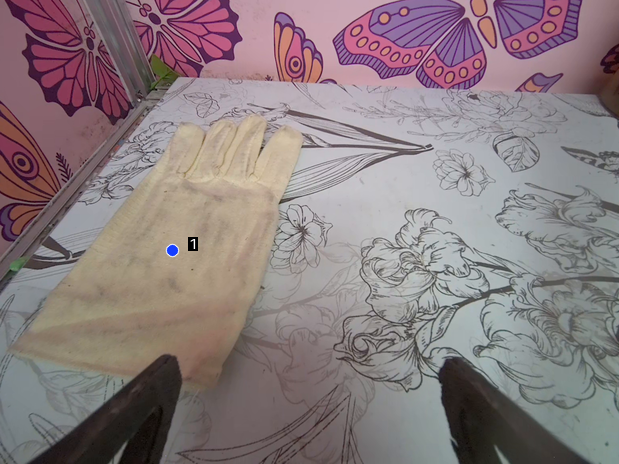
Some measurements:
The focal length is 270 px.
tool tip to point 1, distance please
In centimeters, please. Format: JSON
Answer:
{"result_cm": 15.1}
